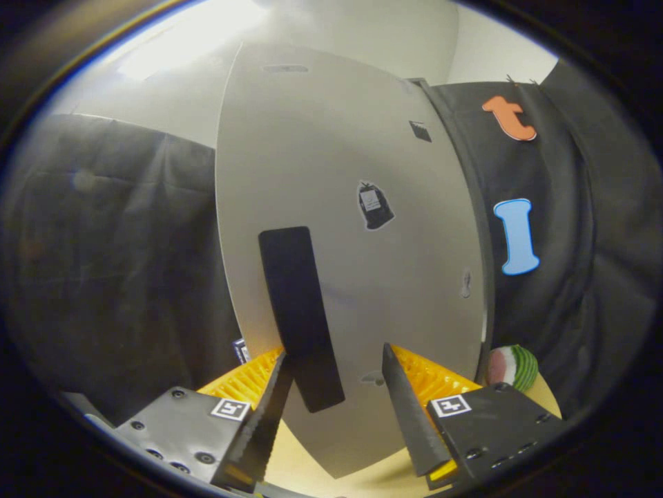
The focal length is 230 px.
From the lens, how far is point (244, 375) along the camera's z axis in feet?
0.327

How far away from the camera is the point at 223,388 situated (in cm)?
8.3

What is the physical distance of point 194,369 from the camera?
0.643 m

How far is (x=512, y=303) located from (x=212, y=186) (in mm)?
1390

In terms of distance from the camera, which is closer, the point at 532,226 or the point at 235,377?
the point at 235,377

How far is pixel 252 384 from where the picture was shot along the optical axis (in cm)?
9.2

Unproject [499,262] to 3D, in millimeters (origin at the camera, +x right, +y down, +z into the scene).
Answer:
(594, 48, 640)

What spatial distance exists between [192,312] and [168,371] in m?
0.301

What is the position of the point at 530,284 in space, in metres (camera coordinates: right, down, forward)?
(0.709, 0.136, 0.562)

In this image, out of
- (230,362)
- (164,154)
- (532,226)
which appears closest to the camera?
(532,226)

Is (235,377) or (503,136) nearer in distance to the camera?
(235,377)

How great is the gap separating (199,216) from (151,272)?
0.360 m

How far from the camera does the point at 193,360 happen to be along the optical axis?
2.162 ft

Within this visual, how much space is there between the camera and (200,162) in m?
0.861

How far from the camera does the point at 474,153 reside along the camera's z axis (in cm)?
64.3

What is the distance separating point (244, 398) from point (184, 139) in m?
1.129

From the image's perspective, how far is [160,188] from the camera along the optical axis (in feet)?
2.134

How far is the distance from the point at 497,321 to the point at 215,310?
45.25 inches

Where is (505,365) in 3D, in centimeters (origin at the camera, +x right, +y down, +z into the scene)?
(55.0, 41.8, 45.8)

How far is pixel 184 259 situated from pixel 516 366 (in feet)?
4.077

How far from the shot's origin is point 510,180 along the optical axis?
1.894ft

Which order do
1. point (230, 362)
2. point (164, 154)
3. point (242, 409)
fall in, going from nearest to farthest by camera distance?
point (242, 409), point (164, 154), point (230, 362)

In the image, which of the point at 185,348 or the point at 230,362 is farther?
the point at 230,362
